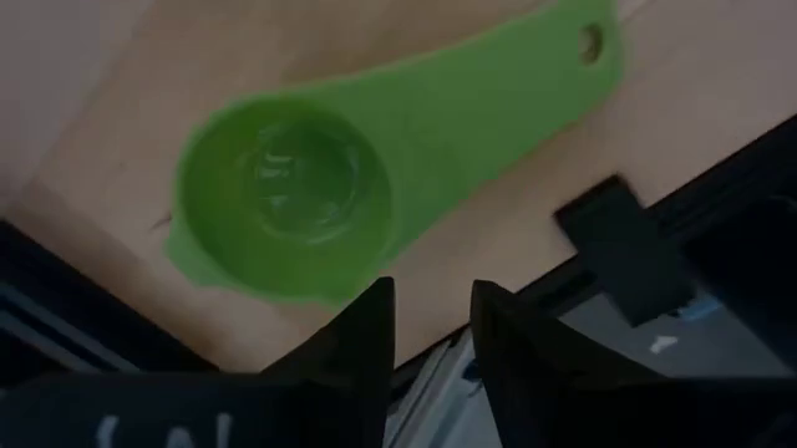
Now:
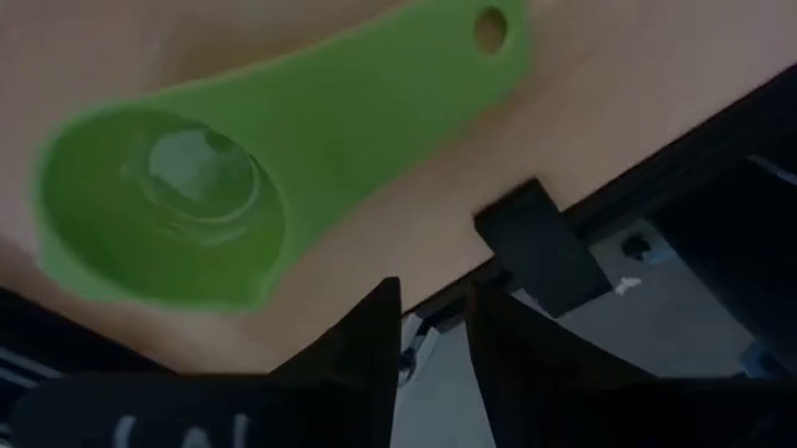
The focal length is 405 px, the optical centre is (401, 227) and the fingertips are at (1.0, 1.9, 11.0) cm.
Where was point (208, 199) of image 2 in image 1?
[312, 200]
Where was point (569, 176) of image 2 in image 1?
[649, 174]
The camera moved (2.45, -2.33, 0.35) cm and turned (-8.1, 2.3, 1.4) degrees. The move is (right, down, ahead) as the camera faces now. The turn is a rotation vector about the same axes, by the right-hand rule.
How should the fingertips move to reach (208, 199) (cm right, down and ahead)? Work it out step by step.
In image 1: (312, 200)
Lens distortion: small
Without the rotation = (312, 200) rotated by (8.1, -2.3, -1.4) degrees = (291, 143)
Disparity in x = 291 - 208 = 83 px
Pixels from centre = 291 - 401 = -110 px
Depth = (focal length * move right - pixels from centre * move ahead) / disparity = (405 * 2.45 - (-110) * 0.35) / 83 = (992.25 - (-38.5)) / 83 = 1030.75 / 83 = 12.4 cm
Right of the camera = (x - centre x) * depth / focal length = (208 - 401) * 12.4 / 405 = -5.9 cm
Down from the camera = (y - centre y) * depth / focal length = (199 - 227) * 12.4 / 405 = -0.9 cm
Offset = (right, down, depth) - fingertips = (-5.9, -0.9, 12.4) - (1.0, 1.9, 11.0) = (-6.9, -2.8, 1.4) cm
Between the fingers? no
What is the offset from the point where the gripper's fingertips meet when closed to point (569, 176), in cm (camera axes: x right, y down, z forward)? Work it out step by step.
In image 1: (649, 174)
Lens distortion: small
Without the rotation = (649, 174) rotated by (8.1, -2.3, -1.4) degrees = (632, 110)
Disparity in y = 110 - 176 = -66 px
Pixels from centre = 110 - 227 = -117 px
Depth = (focal length * move down - pixels from centre * move ahead) / disparity = (405 * (-2.33) - (-117) * 0.35) / (-66) = (-943.65 - (-40.95)) / (-66) = -902.7 / (-66) = 13.7 cm
Right of the camera = (x - centre x) * depth / focal length = (569 - 401) * 13.7 / 405 = 5.7 cm
Down from the camera = (y - centre y) * depth / focal length = (176 - 227) * 13.7 / 405 = -1.7 cm
Offset = (right, down, depth) - fingertips = (5.7, -1.7, 13.7) - (1.0, 1.9, 11.0) = (4.7, -3.6, 2.7) cm
Between the fingers? no
